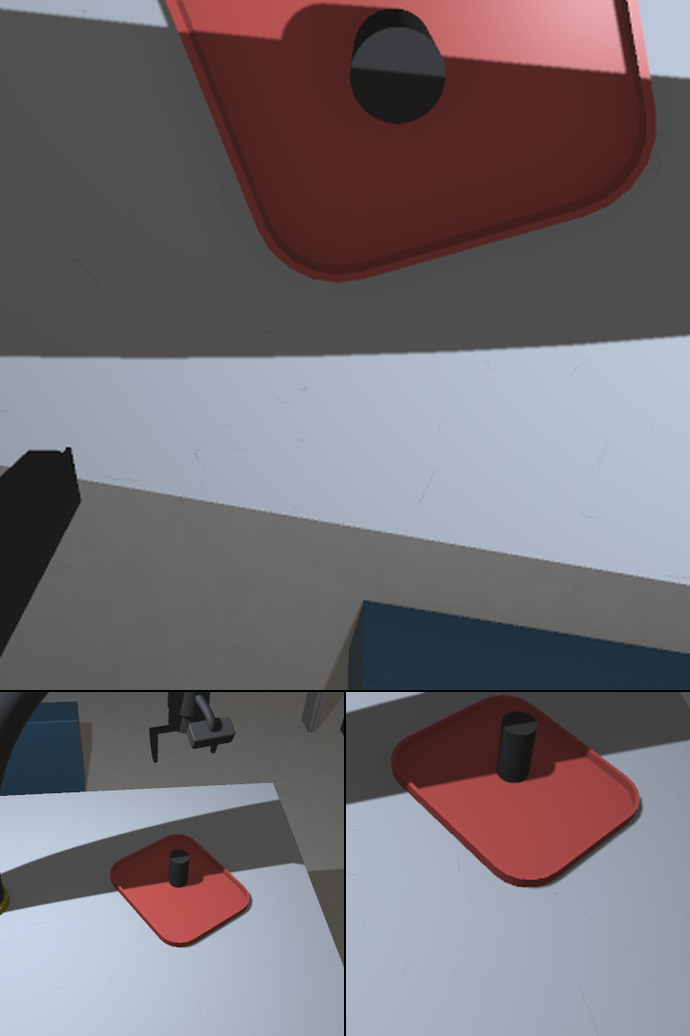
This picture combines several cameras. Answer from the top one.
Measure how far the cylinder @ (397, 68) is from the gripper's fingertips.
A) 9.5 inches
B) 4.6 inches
A)
